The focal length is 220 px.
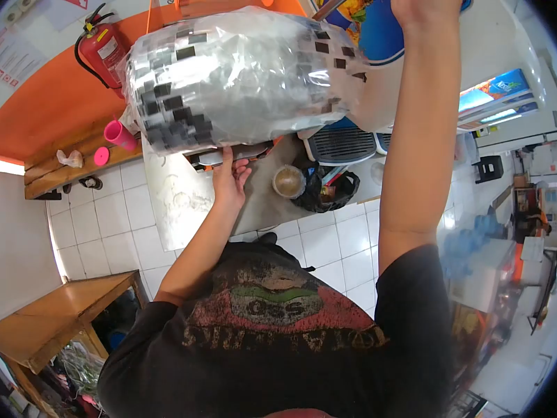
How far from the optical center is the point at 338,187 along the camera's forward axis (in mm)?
711

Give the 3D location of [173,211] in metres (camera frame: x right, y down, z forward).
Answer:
(-0.324, 0.011, 0.608)

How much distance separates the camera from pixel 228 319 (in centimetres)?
23.1

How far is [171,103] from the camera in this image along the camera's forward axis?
130mm

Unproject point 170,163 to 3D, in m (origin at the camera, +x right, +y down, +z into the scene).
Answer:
(-0.335, -0.142, 0.600)

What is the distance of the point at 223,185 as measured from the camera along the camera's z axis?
42.9 centimetres

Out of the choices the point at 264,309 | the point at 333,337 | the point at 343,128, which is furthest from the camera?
the point at 343,128

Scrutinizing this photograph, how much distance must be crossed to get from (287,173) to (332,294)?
373 mm

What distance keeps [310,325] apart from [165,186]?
575mm

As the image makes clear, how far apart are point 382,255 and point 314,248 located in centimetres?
136.6

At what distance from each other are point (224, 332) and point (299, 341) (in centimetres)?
8.4

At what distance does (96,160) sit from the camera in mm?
832

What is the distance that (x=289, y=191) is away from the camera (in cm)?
59.6

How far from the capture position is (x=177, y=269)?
387mm

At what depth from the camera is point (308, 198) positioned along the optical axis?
0.66 m

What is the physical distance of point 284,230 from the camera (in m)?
1.53

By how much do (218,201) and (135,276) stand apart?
4.208ft

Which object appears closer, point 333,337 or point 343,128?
point 333,337

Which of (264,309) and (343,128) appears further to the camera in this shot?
(343,128)

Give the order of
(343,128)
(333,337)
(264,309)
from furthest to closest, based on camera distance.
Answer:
(343,128) > (264,309) > (333,337)

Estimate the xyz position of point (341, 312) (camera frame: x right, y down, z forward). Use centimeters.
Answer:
(8.5, 13.7, 25.3)

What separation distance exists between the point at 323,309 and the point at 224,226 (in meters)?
0.26
